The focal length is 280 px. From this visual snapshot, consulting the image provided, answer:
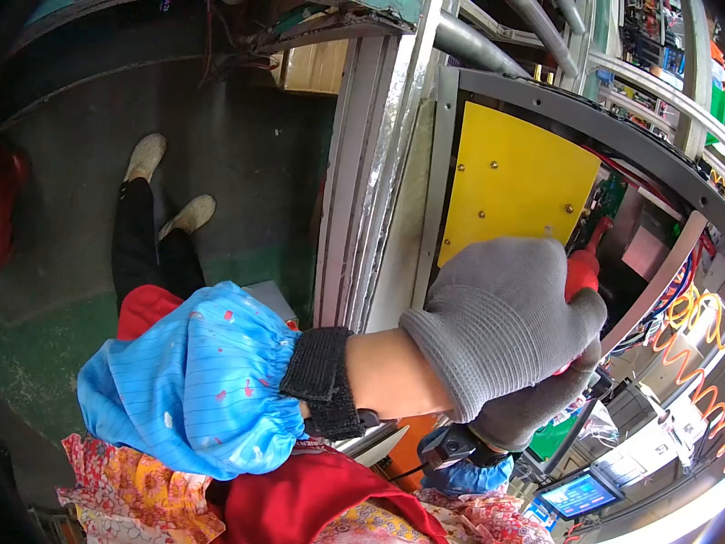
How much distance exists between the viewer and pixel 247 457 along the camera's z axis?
92 millimetres

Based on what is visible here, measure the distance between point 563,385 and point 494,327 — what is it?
110mm

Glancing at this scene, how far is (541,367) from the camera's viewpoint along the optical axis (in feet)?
0.349

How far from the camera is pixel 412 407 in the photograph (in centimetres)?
11.4

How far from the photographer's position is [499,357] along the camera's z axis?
10.9 centimetres

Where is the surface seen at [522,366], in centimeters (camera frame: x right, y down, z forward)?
(7.3, 4.4, 10.7)

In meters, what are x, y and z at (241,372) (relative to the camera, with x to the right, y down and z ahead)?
(-0.053, 0.043, 0.107)

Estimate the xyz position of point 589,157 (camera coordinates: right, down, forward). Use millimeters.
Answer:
(164, -83, 138)

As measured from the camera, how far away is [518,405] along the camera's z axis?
0.177m

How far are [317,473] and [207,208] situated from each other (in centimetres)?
89.0

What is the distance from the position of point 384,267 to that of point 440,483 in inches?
10.88

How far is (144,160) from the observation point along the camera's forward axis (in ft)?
1.842

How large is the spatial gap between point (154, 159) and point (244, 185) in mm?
361

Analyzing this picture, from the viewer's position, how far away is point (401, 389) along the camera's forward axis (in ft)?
0.373

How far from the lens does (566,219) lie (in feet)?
0.593

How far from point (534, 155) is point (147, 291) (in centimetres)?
55.6

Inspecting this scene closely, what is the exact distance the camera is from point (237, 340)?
0.398ft

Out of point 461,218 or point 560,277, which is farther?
point 461,218

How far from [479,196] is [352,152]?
135 millimetres
